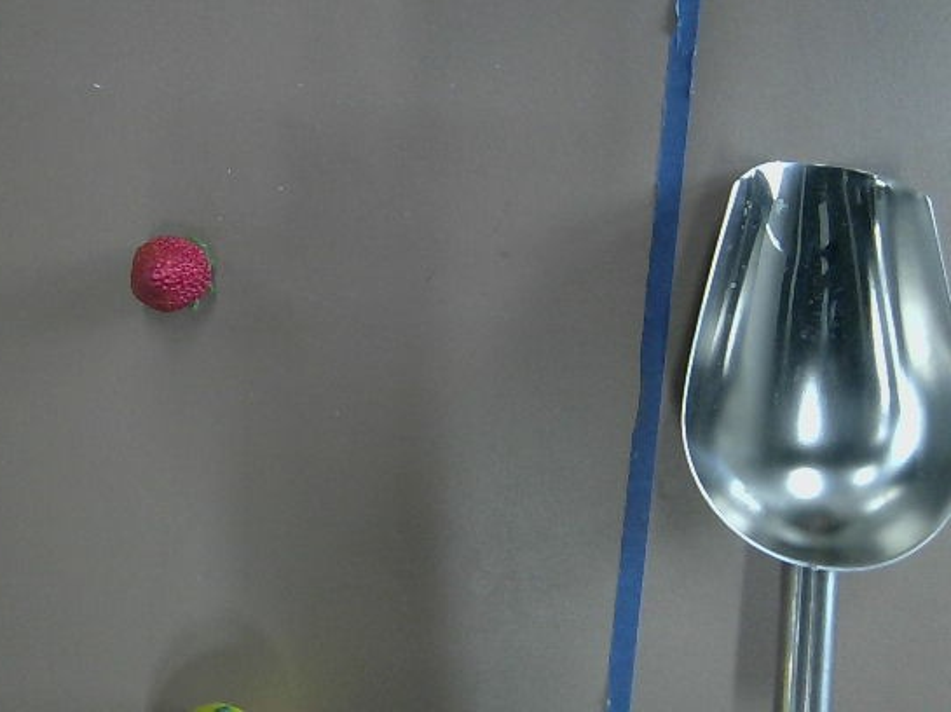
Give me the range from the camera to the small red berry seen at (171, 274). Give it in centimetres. The depth of the small red berry seen at (171, 274) is 32.2 centimetres.
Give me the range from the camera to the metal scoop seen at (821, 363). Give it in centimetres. The depth of the metal scoop seen at (821, 363) is 30.1 centimetres.
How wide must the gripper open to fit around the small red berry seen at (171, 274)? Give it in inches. Measured across, the small red berry seen at (171, 274) comes to 1.3 inches.
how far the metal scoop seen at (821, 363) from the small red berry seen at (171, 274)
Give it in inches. A string stretched from the metal scoop seen at (821, 363) to the small red berry seen at (171, 274) would measure 9.9 inches.
